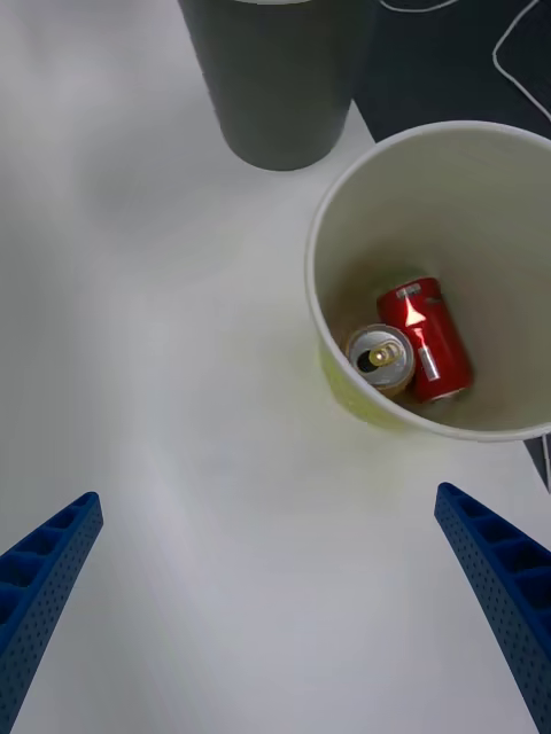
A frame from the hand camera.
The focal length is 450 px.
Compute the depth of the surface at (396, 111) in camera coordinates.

approximately 24.6 in

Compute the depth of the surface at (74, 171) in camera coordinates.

approximately 22.2 in

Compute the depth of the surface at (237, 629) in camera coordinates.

approximately 17.4 in

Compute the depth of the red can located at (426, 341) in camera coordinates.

approximately 17.1 in

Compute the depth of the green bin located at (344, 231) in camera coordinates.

approximately 13.4 in

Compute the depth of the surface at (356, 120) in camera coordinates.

approximately 22.2 in

